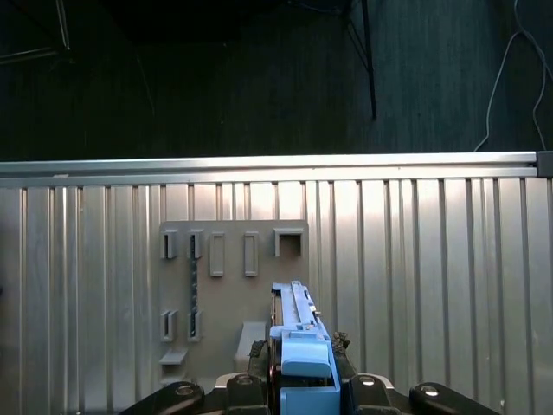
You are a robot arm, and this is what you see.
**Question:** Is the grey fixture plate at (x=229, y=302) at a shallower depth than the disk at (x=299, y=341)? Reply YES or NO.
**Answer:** NO

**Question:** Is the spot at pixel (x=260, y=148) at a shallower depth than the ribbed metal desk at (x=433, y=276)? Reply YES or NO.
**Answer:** NO

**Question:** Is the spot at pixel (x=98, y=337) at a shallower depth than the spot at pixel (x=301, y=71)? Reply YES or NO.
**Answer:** YES

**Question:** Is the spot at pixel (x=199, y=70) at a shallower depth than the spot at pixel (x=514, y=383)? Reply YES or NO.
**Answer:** NO

